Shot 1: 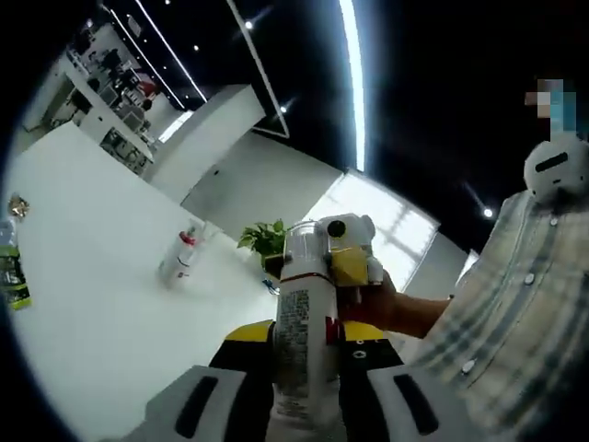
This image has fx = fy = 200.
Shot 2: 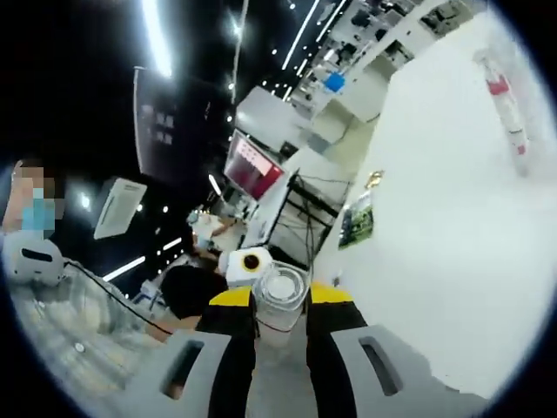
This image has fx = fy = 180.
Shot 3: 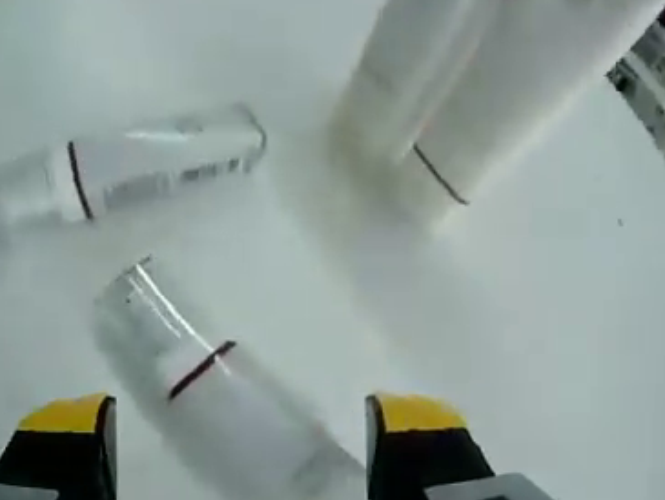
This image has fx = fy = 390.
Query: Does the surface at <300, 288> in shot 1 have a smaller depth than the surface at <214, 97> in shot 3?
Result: Yes.
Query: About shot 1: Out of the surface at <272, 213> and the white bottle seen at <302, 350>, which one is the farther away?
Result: surface at <272, 213>
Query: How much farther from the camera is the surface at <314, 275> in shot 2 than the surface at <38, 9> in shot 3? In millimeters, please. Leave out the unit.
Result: 299
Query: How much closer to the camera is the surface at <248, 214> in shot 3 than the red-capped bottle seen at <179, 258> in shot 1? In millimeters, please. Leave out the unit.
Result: 196
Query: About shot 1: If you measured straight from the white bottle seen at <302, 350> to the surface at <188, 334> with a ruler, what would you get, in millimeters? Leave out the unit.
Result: 331
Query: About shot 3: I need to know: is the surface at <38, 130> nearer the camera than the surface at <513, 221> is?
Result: Yes.
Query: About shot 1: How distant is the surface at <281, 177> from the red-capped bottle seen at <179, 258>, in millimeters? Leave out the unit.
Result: 2989
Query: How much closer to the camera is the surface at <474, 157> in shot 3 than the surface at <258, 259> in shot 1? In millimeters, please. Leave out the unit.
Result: 1082
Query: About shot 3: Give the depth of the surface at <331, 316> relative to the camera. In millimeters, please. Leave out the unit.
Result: 160
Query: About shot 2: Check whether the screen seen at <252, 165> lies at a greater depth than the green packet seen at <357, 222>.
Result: Yes.
